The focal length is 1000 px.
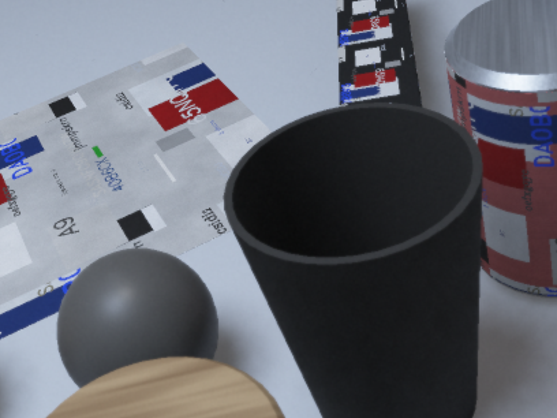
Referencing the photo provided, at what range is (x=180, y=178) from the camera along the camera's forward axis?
21.69 inches

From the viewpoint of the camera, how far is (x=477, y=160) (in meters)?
0.326

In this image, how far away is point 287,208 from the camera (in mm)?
374

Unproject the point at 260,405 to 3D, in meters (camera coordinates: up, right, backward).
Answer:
(-0.053, -0.005, -0.275)

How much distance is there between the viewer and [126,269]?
392 millimetres

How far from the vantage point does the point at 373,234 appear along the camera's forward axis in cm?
39.3

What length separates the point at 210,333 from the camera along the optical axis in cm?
40.2

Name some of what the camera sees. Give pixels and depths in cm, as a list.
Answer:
- ball (134, 314): 38.1 cm

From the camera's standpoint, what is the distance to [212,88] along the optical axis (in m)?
0.621

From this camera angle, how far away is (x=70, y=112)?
25.01 inches
